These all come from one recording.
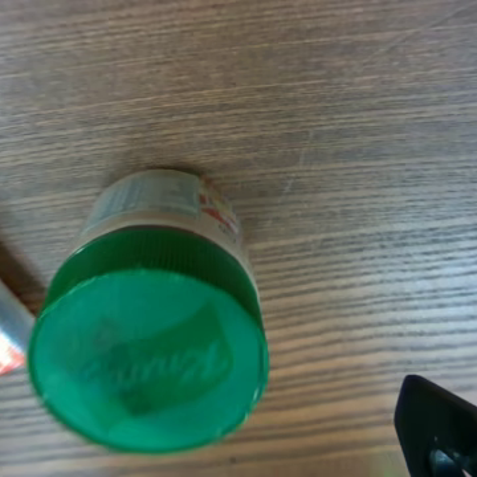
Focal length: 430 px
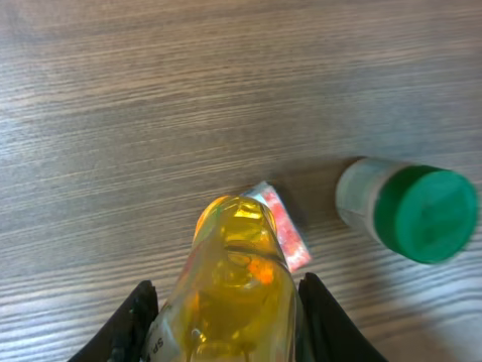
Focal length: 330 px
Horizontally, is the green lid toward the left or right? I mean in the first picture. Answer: Left
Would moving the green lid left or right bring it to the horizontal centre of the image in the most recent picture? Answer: Left
